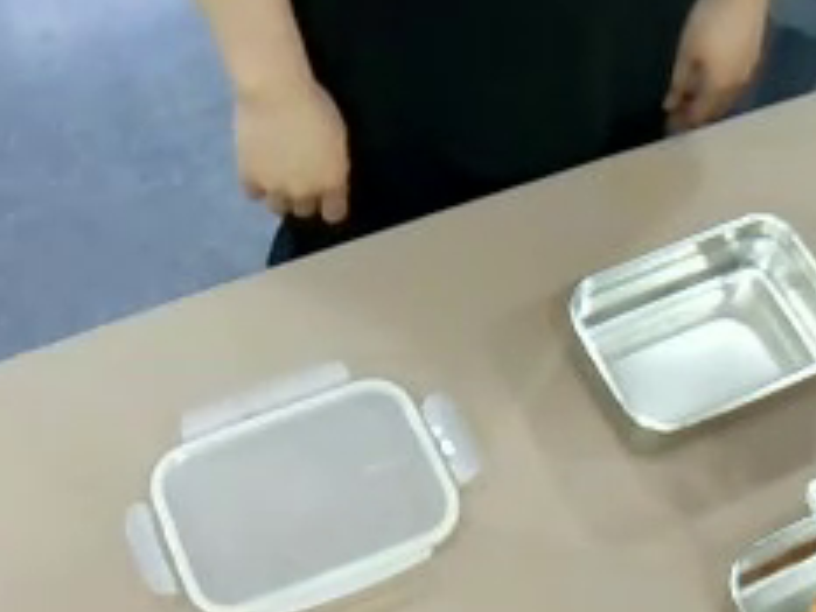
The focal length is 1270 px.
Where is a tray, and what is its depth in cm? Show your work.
Location: (726, 316)
Endpoints: (682, 241), (745, 404)
Apparent span = √((745 - 682)² + (404 - 241)²) = 175 px
True span ≈ 12.4 cm
Depth = focal length × true span / apparent span = 1270 × 12.4 / 175 = 90.0 cm
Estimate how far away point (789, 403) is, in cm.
86.2
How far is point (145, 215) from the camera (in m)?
2.053
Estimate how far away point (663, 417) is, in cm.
85.8
